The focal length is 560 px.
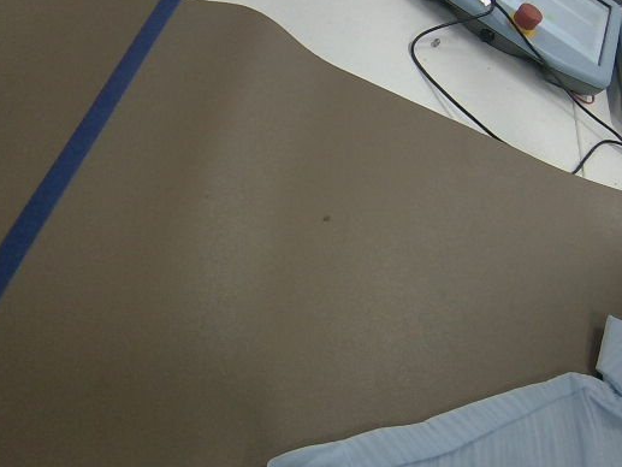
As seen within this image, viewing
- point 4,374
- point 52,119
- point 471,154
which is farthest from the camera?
point 471,154

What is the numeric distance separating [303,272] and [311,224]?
0.028 meters

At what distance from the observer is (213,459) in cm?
20.4

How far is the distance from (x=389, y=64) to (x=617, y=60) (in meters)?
0.353

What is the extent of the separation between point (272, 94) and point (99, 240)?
5.28 inches

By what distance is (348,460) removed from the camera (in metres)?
0.221

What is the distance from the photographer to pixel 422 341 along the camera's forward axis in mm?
266

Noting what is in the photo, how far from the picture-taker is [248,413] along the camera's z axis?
21.8 centimetres

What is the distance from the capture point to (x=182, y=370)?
0.218 m

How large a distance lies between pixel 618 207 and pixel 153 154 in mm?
307

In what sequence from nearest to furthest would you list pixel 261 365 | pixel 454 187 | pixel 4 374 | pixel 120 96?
pixel 4 374 → pixel 261 365 → pixel 120 96 → pixel 454 187

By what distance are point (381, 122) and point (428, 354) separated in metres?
0.146

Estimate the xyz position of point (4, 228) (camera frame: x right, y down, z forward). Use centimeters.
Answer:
(-12.1, -0.2, 22.1)

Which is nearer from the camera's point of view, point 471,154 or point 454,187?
point 454,187

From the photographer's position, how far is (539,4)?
0.678 meters

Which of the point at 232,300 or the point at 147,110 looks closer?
the point at 232,300

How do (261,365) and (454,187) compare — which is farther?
(454,187)

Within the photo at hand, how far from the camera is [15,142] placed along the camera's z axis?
243 mm

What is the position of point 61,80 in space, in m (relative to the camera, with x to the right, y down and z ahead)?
(-0.119, -0.074, 0.269)

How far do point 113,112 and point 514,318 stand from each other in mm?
228

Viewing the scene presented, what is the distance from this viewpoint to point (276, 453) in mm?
214

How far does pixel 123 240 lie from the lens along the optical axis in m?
0.237

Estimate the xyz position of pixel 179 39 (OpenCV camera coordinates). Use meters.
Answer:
(-0.073, -0.108, 0.313)
